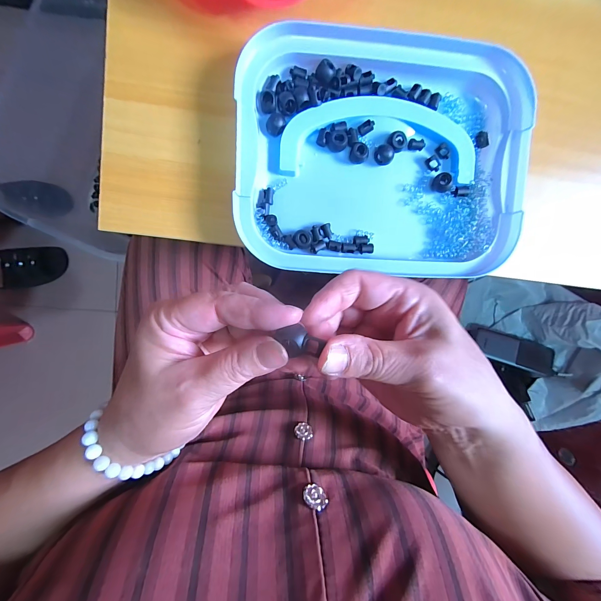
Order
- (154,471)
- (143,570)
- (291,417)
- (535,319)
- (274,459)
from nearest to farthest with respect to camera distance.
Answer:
(143,570) → (154,471) → (274,459) → (291,417) → (535,319)

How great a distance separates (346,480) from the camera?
19.0 cm

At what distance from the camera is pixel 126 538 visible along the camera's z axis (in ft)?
0.467

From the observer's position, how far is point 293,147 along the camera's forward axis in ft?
0.850

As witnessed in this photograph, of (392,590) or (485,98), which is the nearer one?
(392,590)

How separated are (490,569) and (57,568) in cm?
23.0

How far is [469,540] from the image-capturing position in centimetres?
16.9

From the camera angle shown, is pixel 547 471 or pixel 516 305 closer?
pixel 547 471

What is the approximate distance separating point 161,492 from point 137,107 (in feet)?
1.031

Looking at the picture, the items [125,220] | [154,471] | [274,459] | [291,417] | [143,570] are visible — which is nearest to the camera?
[143,570]

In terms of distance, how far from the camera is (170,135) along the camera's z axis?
0.863 feet

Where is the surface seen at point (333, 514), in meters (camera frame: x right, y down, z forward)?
(0.019, 0.127, 0.167)

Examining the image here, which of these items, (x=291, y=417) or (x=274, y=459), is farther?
(x=291, y=417)

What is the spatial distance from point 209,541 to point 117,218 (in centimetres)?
26.5

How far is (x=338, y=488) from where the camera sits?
18.3 centimetres

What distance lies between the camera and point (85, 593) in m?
0.126

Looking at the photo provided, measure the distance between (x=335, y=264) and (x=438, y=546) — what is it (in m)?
0.208

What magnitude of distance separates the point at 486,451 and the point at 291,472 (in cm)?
12.4

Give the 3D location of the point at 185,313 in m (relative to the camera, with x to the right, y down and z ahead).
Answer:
(-0.061, 0.007, 0.150)

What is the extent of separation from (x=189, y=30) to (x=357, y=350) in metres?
0.328

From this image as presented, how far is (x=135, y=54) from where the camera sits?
257mm

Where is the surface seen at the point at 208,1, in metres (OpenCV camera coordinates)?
(-0.085, -0.277, 0.261)

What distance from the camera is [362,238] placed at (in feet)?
0.890
